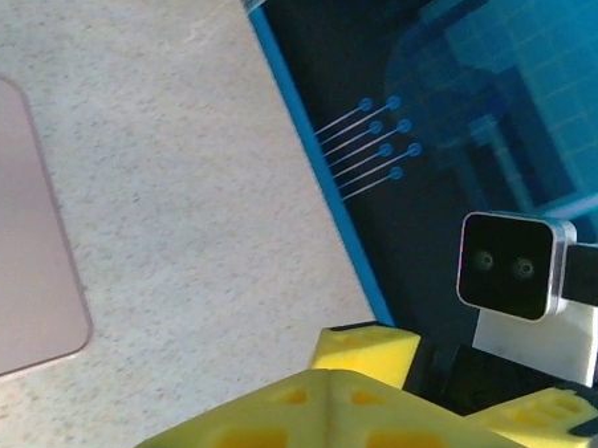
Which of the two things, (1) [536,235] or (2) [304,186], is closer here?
(1) [536,235]

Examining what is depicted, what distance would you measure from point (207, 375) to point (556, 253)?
34.2 cm

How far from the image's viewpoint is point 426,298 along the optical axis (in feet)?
2.404

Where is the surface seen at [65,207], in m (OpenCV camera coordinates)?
(-0.185, -0.013, 0.418)

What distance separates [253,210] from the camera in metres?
0.600

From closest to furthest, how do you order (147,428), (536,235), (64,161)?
(536,235) → (147,428) → (64,161)

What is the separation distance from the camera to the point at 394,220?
74.5 cm

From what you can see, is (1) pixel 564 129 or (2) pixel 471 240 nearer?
(2) pixel 471 240

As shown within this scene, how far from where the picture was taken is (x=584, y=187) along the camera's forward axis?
60.4 centimetres

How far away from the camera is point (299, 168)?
707 mm

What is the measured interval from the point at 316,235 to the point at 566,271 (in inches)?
19.18

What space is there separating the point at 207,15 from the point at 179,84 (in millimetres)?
153

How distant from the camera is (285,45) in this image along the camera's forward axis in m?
0.812

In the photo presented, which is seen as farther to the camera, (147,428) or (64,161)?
(64,161)

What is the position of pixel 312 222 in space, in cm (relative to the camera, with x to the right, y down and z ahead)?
(1.8, -0.3, 68.5)

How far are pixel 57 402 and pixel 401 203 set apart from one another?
0.512m

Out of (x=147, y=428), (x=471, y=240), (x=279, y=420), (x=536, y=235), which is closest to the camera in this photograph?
(x=279, y=420)

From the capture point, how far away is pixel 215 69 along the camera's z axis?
2.128 ft

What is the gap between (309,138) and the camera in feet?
2.568

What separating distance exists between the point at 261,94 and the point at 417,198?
26.0cm

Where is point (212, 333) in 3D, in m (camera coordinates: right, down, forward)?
(-0.079, 0.101, 0.485)

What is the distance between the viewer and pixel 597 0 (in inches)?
22.47

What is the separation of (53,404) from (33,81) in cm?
26.2
